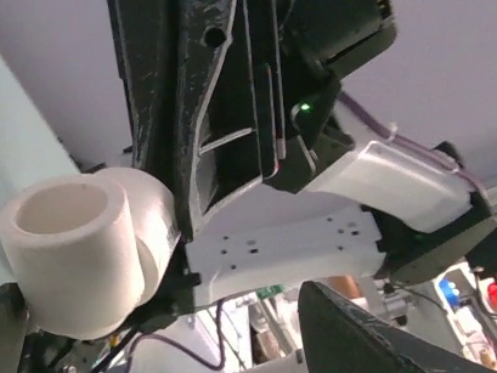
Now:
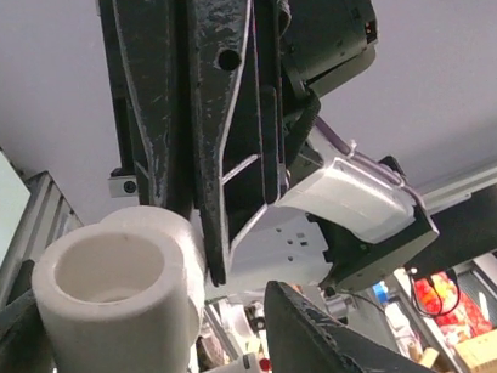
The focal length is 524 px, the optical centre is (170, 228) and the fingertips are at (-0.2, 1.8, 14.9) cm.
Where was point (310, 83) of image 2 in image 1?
[329, 63]
